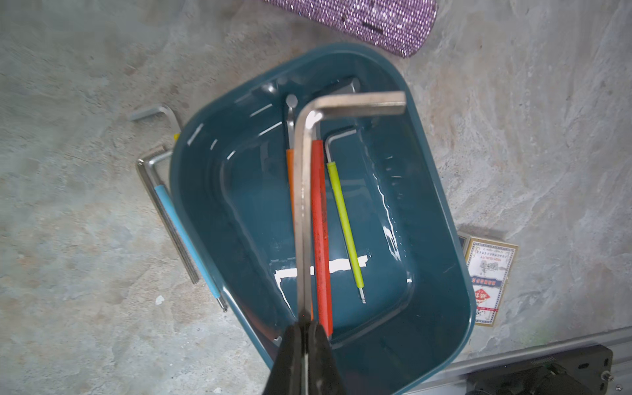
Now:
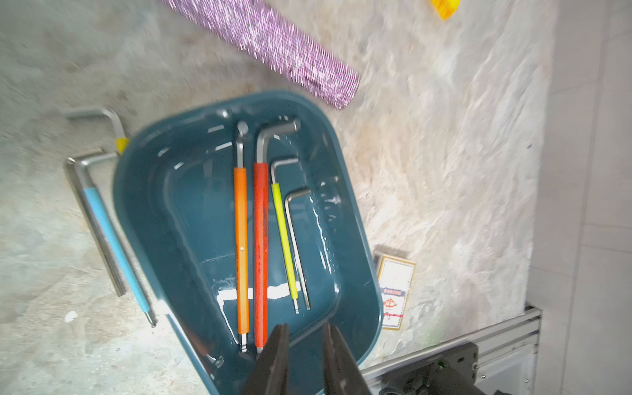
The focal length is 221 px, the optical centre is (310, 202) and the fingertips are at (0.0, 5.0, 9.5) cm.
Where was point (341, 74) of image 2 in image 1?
[410, 8]
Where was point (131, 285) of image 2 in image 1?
[202, 273]
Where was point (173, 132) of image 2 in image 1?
[220, 118]
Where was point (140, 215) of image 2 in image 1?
[199, 207]
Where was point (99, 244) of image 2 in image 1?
[172, 237]
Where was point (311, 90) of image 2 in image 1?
[370, 39]
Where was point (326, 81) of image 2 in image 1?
[389, 23]
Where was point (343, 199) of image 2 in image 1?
[417, 172]
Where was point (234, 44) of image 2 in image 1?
[275, 2]
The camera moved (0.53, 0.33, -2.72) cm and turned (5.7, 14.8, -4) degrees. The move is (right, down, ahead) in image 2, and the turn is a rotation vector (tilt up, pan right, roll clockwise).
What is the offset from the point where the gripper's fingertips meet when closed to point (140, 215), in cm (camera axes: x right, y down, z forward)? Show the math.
Same point in image 1: (199, 207)
Lens distortion: small
With the camera's turn undone = (199, 207) rotated by (-5.7, -14.8, 4) degrees = (113, 221)
Shift in x = 113 - 140 = -27 px
Pixels from centre = 113 - 310 = -197 px
Depth = (focal length · move right - pixels from centre · move ahead) / shift = (221 · 0.53 - (-197) · (-2.72)) / (-27) = (117.13 - 535.84) / (-27) = -418.71 / (-27) = 15.5 cm
Right of the camera = (x - centre x) · depth / focal length = (140 - 310) · 15.5 / 221 = -11.9 cm
Down from the camera = (y - centre y) · depth / focal length = (215 - 202) · 15.5 / 221 = 0.9 cm
Offset = (right, down, depth) - fingertips = (-11.9, 0.9, 15.5) - (0.0, 5.0, 9.5) = (-11.9, -4.1, 6.0) cm
If I closed now, would that point be between the fingertips? no
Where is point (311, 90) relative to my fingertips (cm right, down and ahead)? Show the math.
Same point in image 1: (370, 39)
Lens distortion: small
With the camera's turn undone = (370, 39) rotated by (-5.7, -14.8, 4) degrees = (319, 78)
Shift in y = 78 - 90 = -12 px
Pixels from centre = 78 - 202 = -124 px
Depth = (focal length · move down - pixels from centre · move ahead) / shift = (221 · 0.33 - (-124) · (-2.72)) / (-12) = (72.93 - 337.28) / (-12) = -264.35 / (-12) = 22.0 cm
Right of the camera ≈ 0.1 cm
Down from the camera ≈ -10.4 cm
Offset = (right, down, depth) - fingertips = (0.1, -10.4, 22.0) - (0.0, 5.0, 9.5) = (0.1, -15.4, 12.5) cm
If I closed now, would that point be between the fingertips? no
